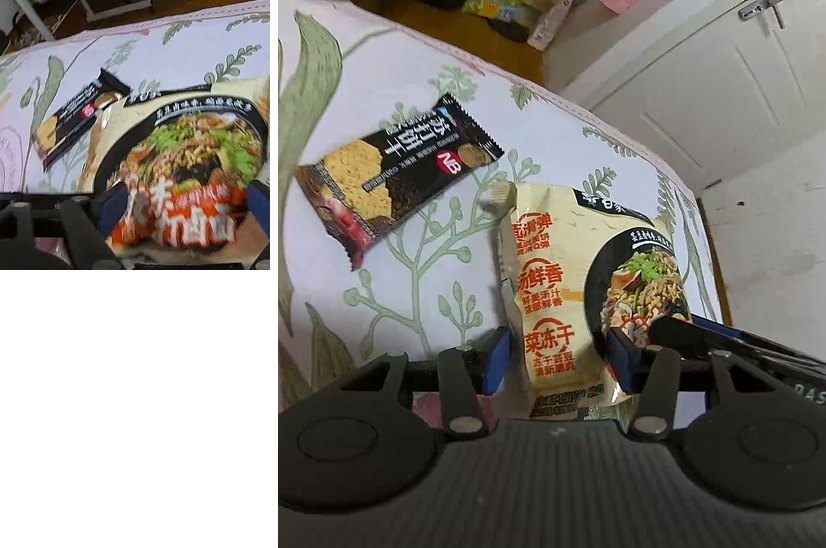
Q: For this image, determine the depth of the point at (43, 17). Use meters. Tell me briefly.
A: About 1.769m.
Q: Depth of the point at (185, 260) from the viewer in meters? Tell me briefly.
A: It's about 0.135m away.
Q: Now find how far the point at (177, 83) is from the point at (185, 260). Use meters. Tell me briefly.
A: Approximately 0.182m.
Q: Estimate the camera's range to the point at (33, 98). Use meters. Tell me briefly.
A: About 0.407m from the camera.
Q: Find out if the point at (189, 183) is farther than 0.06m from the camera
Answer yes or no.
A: Yes
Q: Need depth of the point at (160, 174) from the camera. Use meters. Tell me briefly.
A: Roughly 0.145m.
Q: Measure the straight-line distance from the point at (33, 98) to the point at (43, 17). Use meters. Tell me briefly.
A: That's roughly 1.643m.
